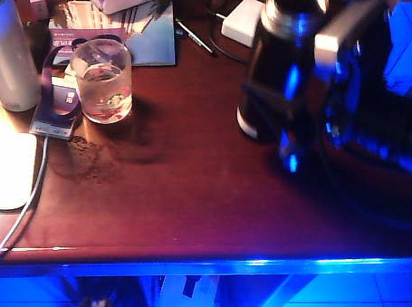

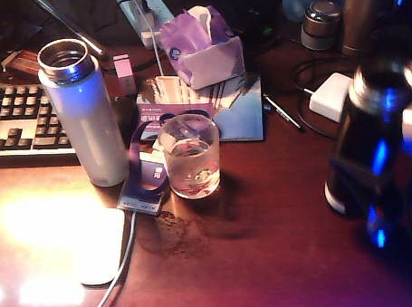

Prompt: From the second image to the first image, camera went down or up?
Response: down

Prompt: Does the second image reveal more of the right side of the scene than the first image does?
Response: no

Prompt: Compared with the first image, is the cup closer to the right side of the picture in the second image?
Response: yes

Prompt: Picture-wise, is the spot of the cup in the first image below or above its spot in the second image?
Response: above

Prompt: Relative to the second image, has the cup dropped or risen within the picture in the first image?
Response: risen

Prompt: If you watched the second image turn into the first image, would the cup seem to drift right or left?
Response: left

